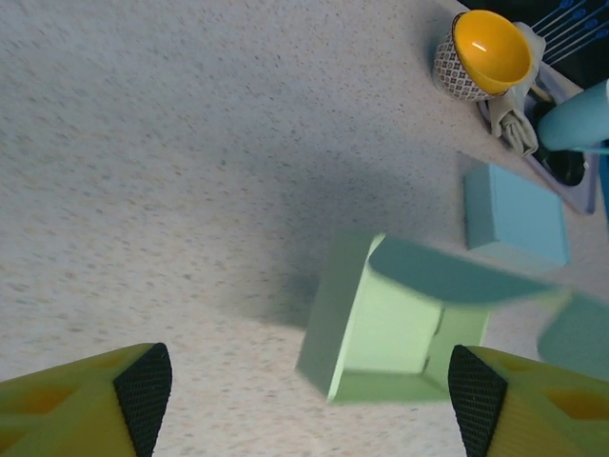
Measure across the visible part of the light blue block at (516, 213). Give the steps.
Real span ≈ 12.9 cm
Edges: (515, 174), (518, 269)
Span in the image = sqrt((518 - 515)^2 + (269 - 174)^2) = 95 px
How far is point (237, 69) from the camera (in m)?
0.359
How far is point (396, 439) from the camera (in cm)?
34.9
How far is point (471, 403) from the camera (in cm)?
8.2
